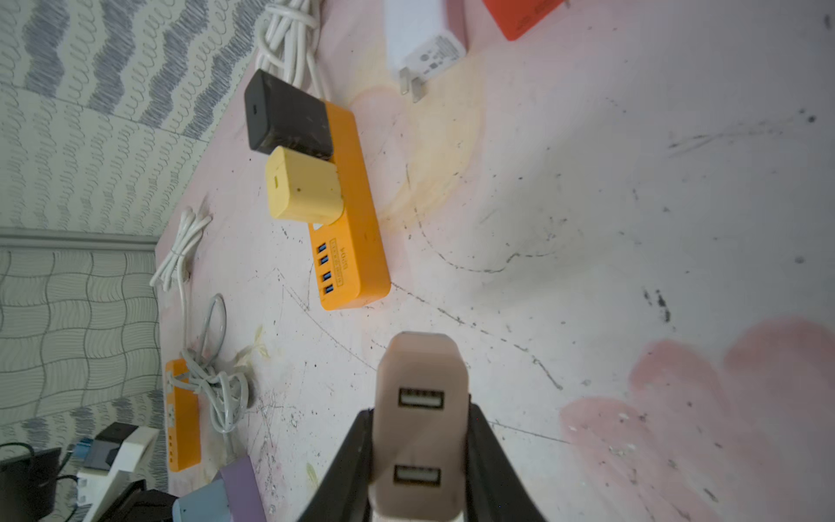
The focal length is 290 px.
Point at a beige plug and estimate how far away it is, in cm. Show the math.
Position in the image: (422, 401)
Edges: (372, 423), (466, 428)
Apparent size = √((466 - 372)² + (428 - 423)²) = 94 px
Physical size ≈ 2.6 cm
Depth = focal length · physical size / apparent size = 290 · 2.6 / 94 = 8.0 cm
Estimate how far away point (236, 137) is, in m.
0.43
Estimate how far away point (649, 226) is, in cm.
13.0
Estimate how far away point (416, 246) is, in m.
0.21
